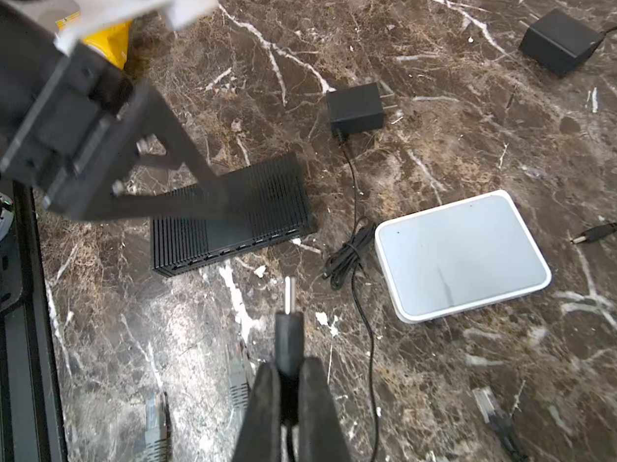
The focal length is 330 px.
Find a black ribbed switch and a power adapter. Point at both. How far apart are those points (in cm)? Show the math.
Black ribbed switch: pixel (268, 203), depth ≈ 27.9 cm
Power adapter: pixel (355, 107), depth ≈ 30.2 cm
Difference across the image ≈ 11.3 cm
Depth difference = 30.2 − 27.9 = 2.3 cm
Straight-line distance = √(difference across the image² + depth difference²) = √(11.3² + 2.3²) = 11.5 cm
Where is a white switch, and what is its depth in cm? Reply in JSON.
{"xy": [460, 255], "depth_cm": 23.6}
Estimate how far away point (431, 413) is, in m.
0.220
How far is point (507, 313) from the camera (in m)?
0.235
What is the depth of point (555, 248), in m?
0.247
